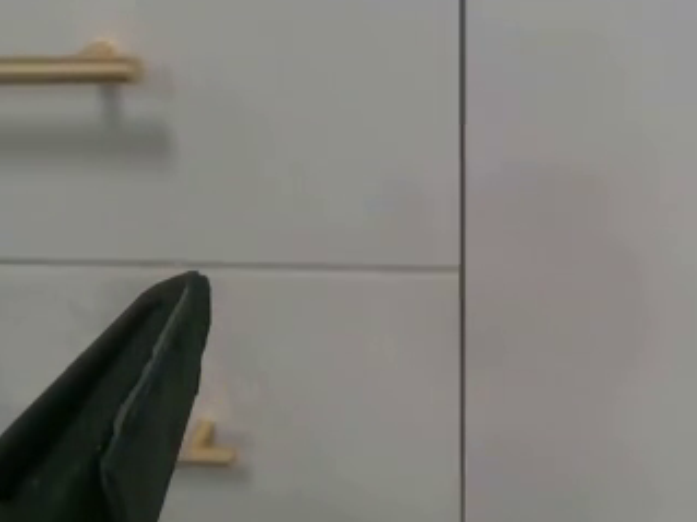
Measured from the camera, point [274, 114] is 352 mm away.
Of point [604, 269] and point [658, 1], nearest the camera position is point [658, 1].
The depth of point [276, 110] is 351 mm.
